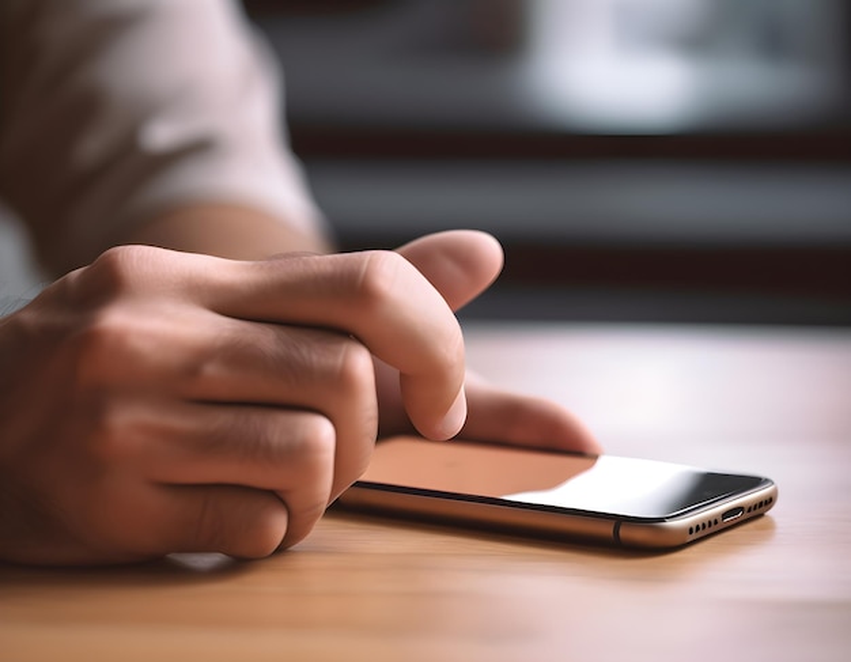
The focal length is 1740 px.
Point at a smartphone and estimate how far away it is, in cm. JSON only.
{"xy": [555, 494], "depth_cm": 43.8}
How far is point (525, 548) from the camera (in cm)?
41.5
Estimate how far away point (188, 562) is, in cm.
40.3
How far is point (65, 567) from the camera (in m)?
0.398
